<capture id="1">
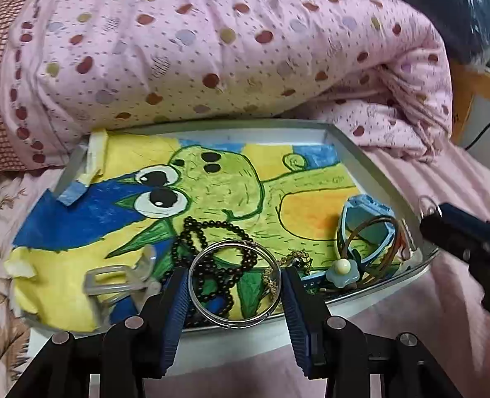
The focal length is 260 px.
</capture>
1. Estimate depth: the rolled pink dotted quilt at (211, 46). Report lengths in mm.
It's 224 millimeters away.
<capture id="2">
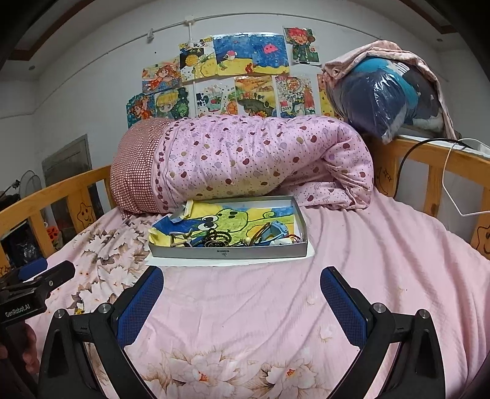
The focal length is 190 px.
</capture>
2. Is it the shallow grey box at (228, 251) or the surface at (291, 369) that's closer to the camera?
the surface at (291, 369)
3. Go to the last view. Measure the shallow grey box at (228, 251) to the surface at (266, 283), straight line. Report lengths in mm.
They're about 100 millimeters apart.
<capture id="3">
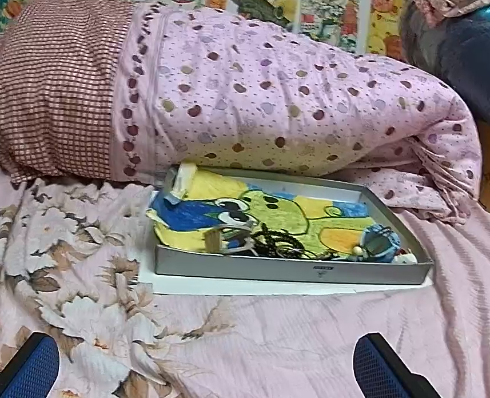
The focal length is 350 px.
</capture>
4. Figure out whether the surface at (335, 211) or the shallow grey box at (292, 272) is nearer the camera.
I'd say the shallow grey box at (292, 272).
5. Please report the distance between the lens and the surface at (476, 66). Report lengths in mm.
Roughly 584 millimeters from the viewpoint.
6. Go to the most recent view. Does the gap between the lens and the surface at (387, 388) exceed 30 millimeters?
yes
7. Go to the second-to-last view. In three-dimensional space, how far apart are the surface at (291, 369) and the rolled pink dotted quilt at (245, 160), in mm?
My estimate is 470 millimeters.
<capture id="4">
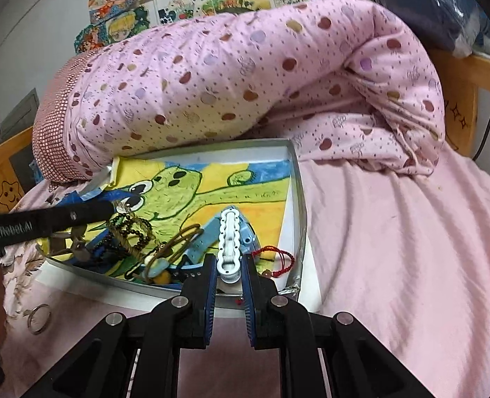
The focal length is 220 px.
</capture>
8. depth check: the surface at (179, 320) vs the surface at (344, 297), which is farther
The surface at (344, 297) is farther.
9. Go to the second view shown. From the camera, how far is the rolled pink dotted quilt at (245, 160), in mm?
It's roughly 496 millimeters from the lens.
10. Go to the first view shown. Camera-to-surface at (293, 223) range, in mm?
240 millimeters or so.
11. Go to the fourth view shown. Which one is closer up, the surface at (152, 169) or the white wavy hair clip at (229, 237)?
The closer one is the white wavy hair clip at (229, 237).
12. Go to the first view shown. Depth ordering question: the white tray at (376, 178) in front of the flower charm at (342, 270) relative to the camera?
no
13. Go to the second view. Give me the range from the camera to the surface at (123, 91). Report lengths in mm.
Close to 992 millimeters.
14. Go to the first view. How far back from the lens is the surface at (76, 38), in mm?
Somewhere near 193 millimeters.
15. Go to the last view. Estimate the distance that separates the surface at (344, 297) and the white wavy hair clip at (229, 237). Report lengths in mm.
About 96 millimeters.
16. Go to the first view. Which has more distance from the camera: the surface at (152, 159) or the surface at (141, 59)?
The more distant is the surface at (152, 159).
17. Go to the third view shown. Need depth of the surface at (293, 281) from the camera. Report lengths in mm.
381 millimeters.
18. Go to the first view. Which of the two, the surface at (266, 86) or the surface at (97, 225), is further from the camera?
Probably the surface at (266, 86).
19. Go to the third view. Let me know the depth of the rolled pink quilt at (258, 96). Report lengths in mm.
It's about 518 millimeters away.
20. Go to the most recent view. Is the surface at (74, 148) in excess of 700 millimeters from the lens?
no
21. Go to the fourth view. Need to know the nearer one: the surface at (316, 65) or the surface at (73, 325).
The surface at (73, 325) is the nearer one.
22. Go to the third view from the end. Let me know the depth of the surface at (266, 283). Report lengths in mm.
Somewhere near 293 millimeters.
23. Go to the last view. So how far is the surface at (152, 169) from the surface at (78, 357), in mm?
Around 360 millimeters.
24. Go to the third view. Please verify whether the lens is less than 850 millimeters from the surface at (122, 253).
yes
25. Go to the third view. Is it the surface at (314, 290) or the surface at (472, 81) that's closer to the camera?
The surface at (314, 290) is nearer.
